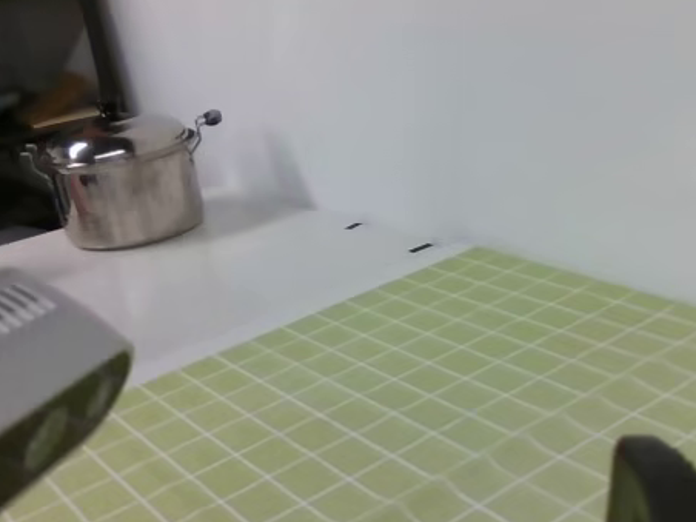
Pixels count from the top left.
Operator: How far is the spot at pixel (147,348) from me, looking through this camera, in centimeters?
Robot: around 94.5 cm
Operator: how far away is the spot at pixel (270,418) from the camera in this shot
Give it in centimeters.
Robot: around 76.3 cm
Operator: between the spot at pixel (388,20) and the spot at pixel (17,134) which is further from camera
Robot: the spot at pixel (17,134)
